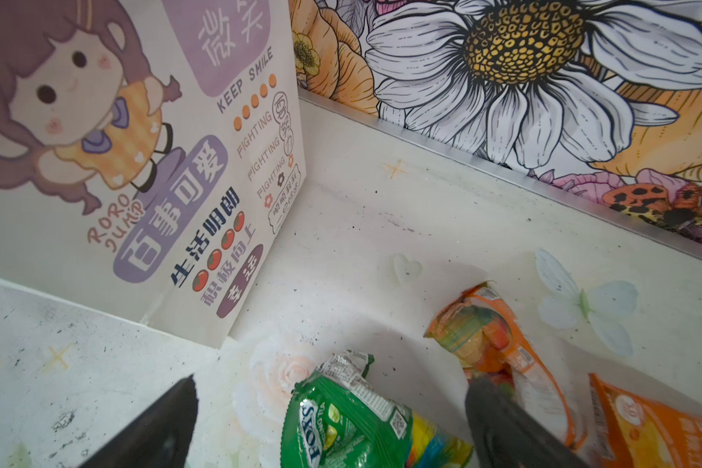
How far must the arm move sideways so the gripper is aligned with the orange packet at [647, 434]? Answer: right by 0.242 meters
So is the green packet at [346, 427] left of the fingers, or right of them? Answer: right
In the camera on the hand, the orange packet at [647, 434] is how much up or down from the gripper center line? Answer: down by 0.131 meters
How far is the green packet at [346, 427] from me, looking through this camera? Answer: 0.205 meters
